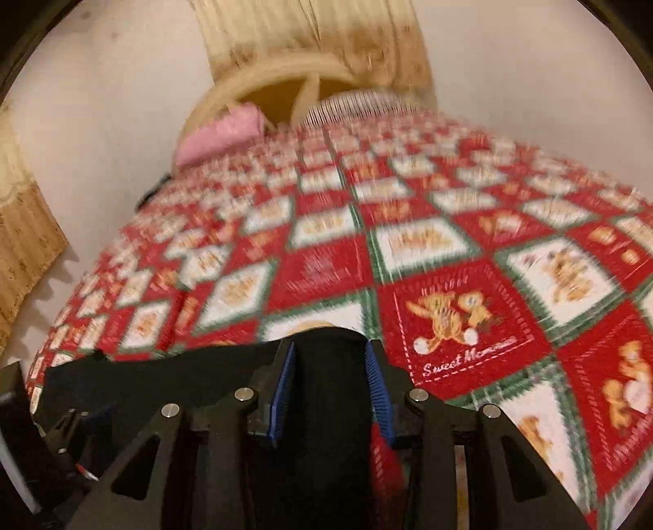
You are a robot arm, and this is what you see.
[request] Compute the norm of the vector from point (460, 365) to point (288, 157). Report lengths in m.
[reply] 0.749 meters
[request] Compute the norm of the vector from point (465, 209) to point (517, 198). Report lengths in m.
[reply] 0.098 meters
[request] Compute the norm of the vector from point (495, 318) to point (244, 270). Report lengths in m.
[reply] 0.265 meters
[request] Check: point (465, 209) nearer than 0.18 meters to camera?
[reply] no
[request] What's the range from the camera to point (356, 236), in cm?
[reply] 26.4 centimeters
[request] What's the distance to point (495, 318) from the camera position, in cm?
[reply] 12.6 centimeters
